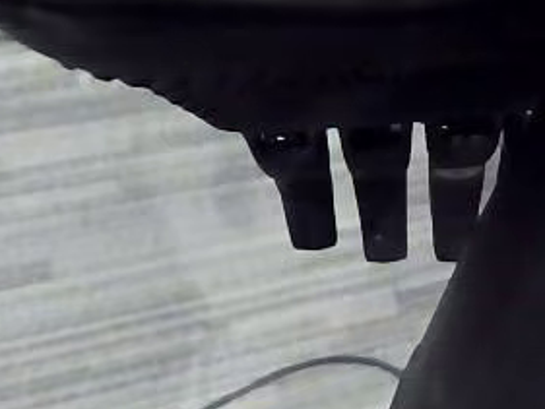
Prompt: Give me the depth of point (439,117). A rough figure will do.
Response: approx. 3 inches

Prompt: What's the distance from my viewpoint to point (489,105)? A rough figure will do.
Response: approx. 3 inches

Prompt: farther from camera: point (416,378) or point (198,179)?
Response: point (198,179)

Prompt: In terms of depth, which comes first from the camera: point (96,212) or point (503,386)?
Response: point (503,386)

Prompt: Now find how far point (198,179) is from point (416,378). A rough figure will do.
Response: approx. 24 inches

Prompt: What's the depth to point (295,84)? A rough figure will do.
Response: approx. 3 inches

